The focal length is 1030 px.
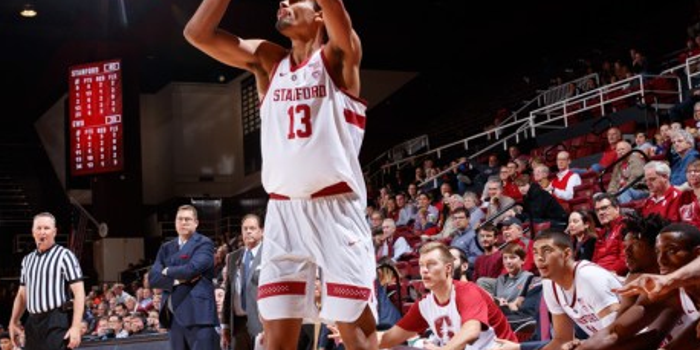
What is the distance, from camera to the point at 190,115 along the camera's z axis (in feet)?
83.3

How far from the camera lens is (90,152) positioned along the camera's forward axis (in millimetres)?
18976

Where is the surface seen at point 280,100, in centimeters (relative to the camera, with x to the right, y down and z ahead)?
(-26, -27, 378)

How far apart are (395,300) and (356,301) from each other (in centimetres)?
501

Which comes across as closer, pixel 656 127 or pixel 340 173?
pixel 340 173

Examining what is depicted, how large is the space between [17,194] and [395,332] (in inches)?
942

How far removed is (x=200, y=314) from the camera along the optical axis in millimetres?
7064

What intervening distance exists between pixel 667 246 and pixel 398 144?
1764 centimetres

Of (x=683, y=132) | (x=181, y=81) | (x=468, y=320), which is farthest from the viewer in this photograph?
(x=181, y=81)

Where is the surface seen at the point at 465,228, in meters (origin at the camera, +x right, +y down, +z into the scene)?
(1.22, 0.56, 11.14)

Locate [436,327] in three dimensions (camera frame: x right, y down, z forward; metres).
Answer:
(0.42, 0.75, 5.19)

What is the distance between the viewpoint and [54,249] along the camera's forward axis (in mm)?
6780

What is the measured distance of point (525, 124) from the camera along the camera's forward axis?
1710 cm

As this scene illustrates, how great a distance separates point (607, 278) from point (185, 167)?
2118cm

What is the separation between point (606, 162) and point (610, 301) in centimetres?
703

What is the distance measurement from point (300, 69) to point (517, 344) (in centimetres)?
186

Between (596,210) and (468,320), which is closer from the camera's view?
(468,320)

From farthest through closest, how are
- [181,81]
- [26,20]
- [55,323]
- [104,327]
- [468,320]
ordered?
[181,81]
[26,20]
[104,327]
[55,323]
[468,320]

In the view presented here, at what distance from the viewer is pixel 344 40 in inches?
146

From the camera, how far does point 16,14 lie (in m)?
19.8

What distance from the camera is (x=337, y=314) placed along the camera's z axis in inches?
142

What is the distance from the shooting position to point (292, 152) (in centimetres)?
371

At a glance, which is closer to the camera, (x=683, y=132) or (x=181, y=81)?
(x=683, y=132)
